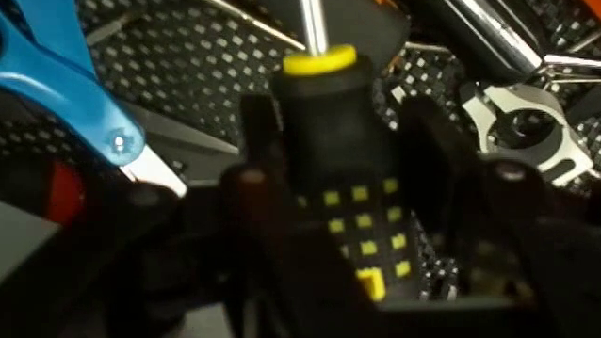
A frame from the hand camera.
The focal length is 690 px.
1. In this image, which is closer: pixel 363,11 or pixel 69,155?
Pixel 363,11.
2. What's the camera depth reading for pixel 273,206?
11.1 cm.
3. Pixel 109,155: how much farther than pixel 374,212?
8.2 cm.
